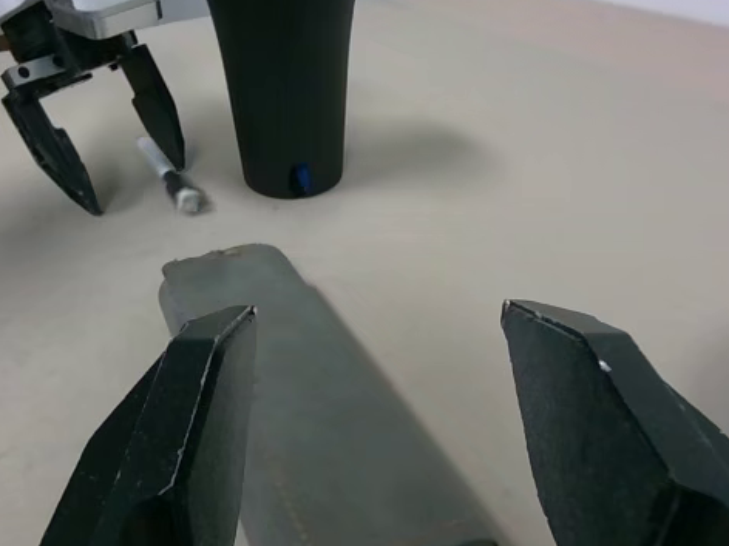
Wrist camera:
Of pixel column 464, row 253 and pixel column 155, row 386, is the latter farther from the camera?
[1] No [2] Yes
Answer: [1] No
Length of the straight line joining pixel column 173, row 475 and pixel column 257, row 85?
[1] 0.450 m [2] 0.252 m
Answer: [2] 0.252 m
the camera and pixel column 658, row 440 less than 0.17 m apart?
[1] Yes [2] No
Answer: [1] Yes
If I'm looking through this camera, how far away is pixel column 516, row 272?
[1] 0.537 m [2] 0.075 m [3] 0.145 m [4] 0.279 m
Answer: [4] 0.279 m
Work out how far pixel column 518, row 320 is from the camera's viewpoint.
[1] 0.104 m [2] 0.764 m [3] 0.393 m [4] 0.202 m
Answer: [1] 0.104 m
